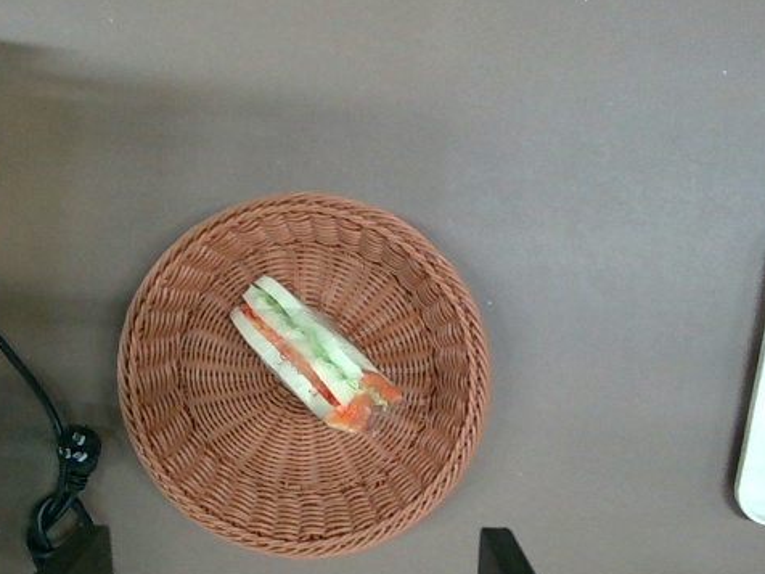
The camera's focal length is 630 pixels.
**With pixel x increasing to the right, is the image centre's x minus the basket at (196, 425)'s x-coordinate negative or positive?**
Positive

**Which of the sandwich or the basket at (196, 425) could be photographed in full against the smaller backdrop?**
The sandwich

**Placing ten identical items end to end, which would make the shorter row: ten of the basket at (196, 425) or the sandwich?**
The sandwich

